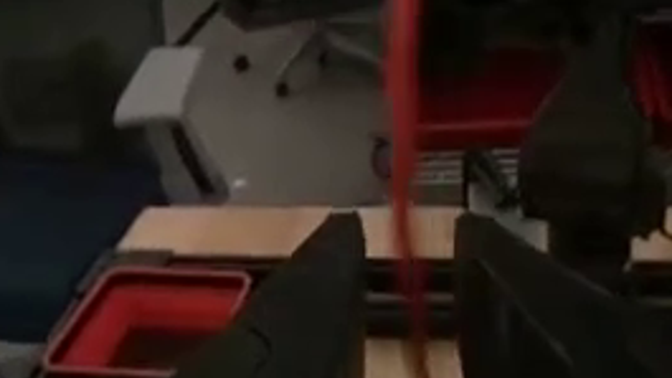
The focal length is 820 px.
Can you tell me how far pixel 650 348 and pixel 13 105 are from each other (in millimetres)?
1607

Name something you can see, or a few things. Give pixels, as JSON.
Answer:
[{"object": "hanging strand", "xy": [404, 183]}]

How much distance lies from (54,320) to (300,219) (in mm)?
539

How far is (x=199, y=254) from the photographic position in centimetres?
71.2

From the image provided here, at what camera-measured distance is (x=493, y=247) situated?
95 millimetres

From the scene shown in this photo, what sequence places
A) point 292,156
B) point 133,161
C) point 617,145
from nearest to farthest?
point 617,145, point 133,161, point 292,156

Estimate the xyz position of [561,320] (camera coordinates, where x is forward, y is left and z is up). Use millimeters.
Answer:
(76, -21, -12)

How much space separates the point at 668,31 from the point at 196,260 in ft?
5.498

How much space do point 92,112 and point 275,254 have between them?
36.32 inches

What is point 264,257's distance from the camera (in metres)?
0.679

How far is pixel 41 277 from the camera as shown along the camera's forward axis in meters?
1.171

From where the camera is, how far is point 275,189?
249.1 centimetres

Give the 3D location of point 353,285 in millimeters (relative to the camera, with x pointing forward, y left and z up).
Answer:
(85, -2, -10)

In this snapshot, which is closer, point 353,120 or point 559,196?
point 559,196

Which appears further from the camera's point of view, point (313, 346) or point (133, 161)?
point (133, 161)

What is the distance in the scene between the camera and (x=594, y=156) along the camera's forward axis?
1.660ft

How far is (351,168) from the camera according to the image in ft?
8.401

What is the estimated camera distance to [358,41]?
3.363m
